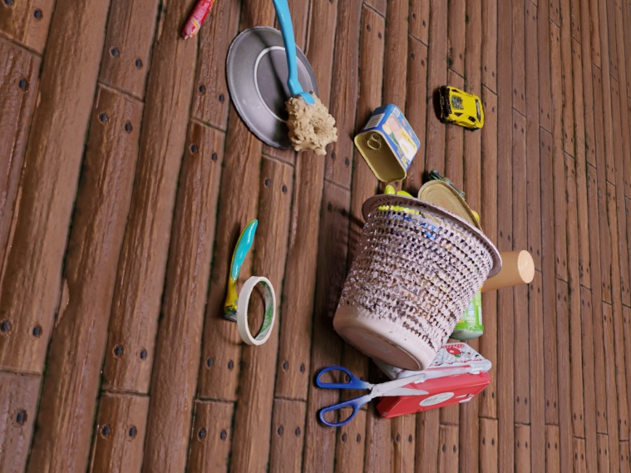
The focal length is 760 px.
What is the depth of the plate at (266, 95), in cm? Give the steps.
Edge pixels: (272, 27), (272, 147)
Actual span across the line of sight ≈ 17.0 cm
Span in pixels = 147 - 27 = 120 px
Distance from the camera = focal length · actual span / span in pixels = 760 · 17.0 / 120 = 107.7 cm
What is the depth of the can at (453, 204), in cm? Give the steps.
Edge pixels: (418, 189), (480, 223)
Actual span across the line of sight ≈ 11.9 cm
Span in pixels = √((480 - 418)² + (223 - 189)²) = 71 px
Distance from the camera = focal length · actual span / span in pixels = 760 · 11.9 / 71 = 127.4 cm
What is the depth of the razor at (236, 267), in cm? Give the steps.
Edge pixels: (250, 221), (227, 319)
Actual span across the line of sight ≈ 12.8 cm
Span in pixels = √((250 - 227)² + (319 - 221)²) = 101 px
Distance from the camera = focal length · actual span / span in pixels = 760 · 12.8 / 101 = 96.3 cm
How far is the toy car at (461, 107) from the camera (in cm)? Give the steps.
Edge pixels: (438, 111), (484, 111)
Actual span across the line of sight ≈ 8.8 cm
Span in pixels = 484 - 438 = 46 px
Distance from the camera = focal length · actual span / span in pixels = 760 · 8.8 / 46 = 145.4 cm
